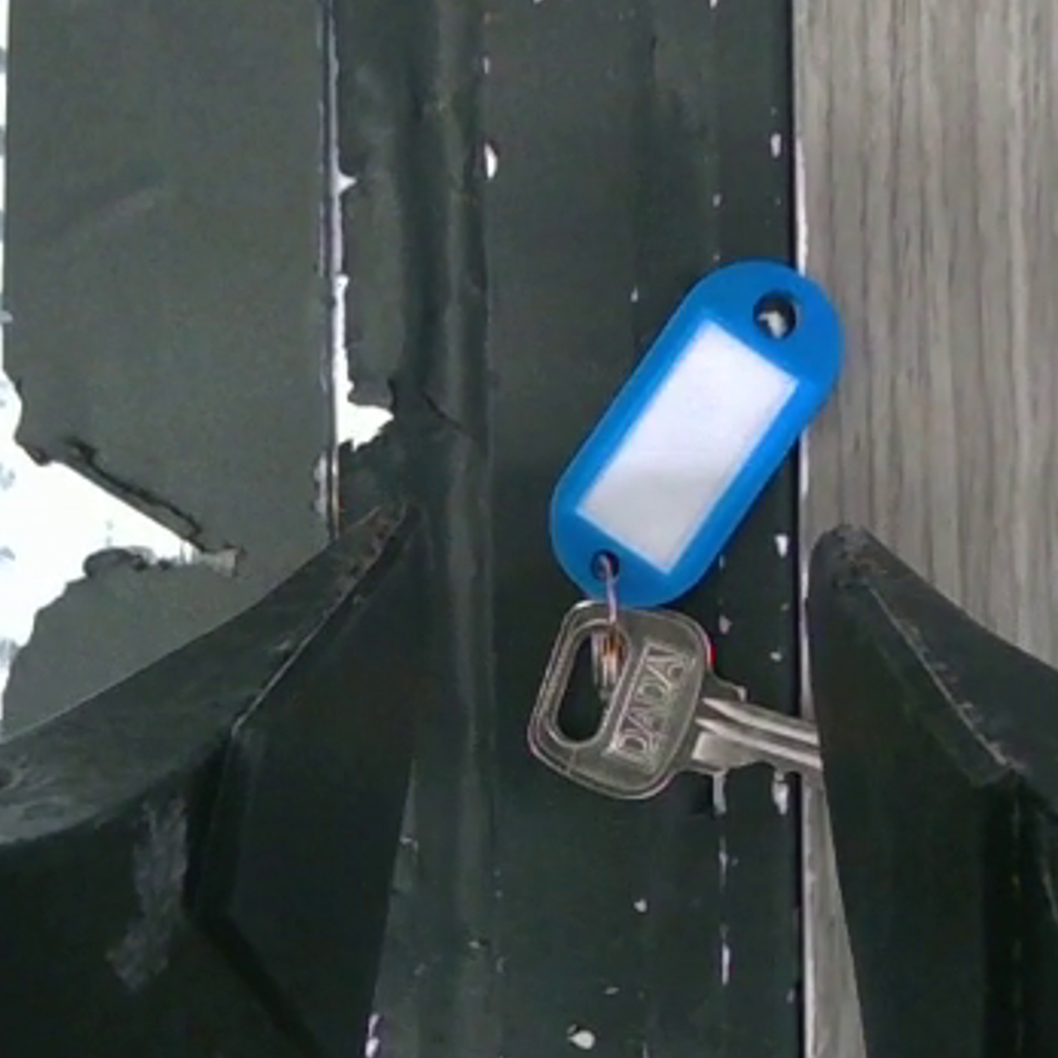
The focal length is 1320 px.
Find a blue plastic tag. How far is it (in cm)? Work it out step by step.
Location: (696, 437)
Edge pixels: (588, 592), (804, 278)
Size in the image = √((804 − 588)² + (592 − 278)²) = 381 px
Physical size ≈ 4.9 cm
Depth = focal length × physical size ÷ size in the image = 1320 × 4.9 ÷ 381 = 17.0 cm
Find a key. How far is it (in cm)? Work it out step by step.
Location: (678, 714)
Edge pixels: (669, 783), (690, 620)
Size in the image = √((690 − 669)² + (783 − 620)²) = 164 px
Physical size ≈ 2.2 cm
Depth = focal length × physical size ÷ size in the image = 1320 × 2.2 ÷ 164 = 17.7 cm
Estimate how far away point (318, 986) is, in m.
0.099
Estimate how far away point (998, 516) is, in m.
0.174
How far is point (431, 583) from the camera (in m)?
0.172
